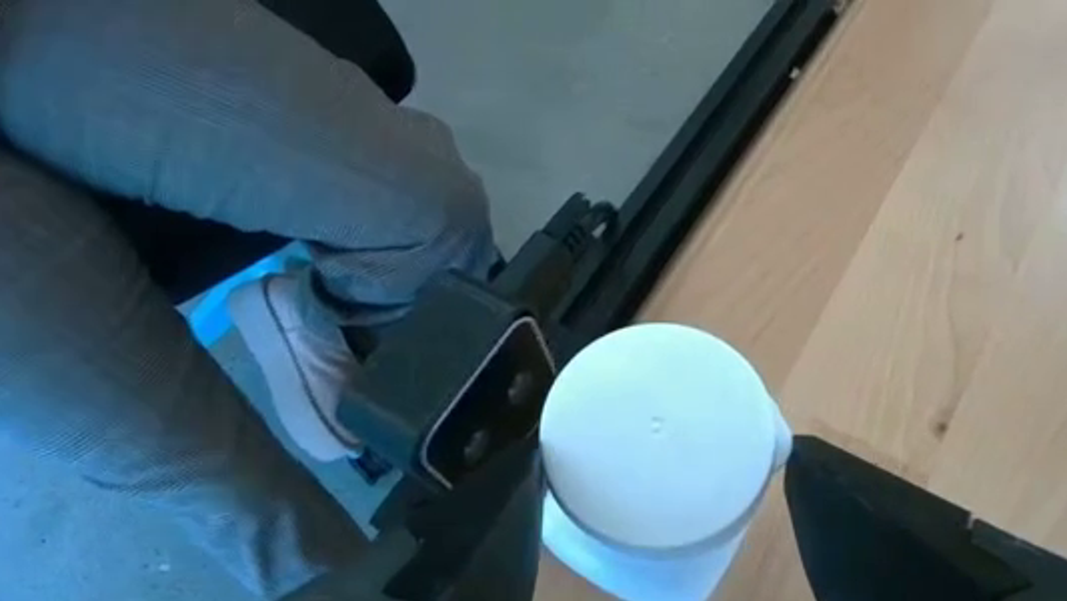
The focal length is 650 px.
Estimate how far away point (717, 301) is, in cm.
20.7
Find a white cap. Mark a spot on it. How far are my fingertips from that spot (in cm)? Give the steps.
Where the fingertips would meet: at (676, 469), depth: about 10.9 cm
White cap: at (665, 437), depth: about 10.8 cm
Forward = object depth - fingertip depth = 10.8 - 10.9 = -0.1 cm
Right of the fingertips: about -0.2 cm
Down from the fingertips: about -0.6 cm
Distance = sqrt(forward^2 + right^2 + down^2) = sqrt((-0.1)^2 + (-0.2)^2 + (-0.6)^2) = 0.6 cm
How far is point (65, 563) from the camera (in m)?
1.008
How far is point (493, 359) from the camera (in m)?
0.146
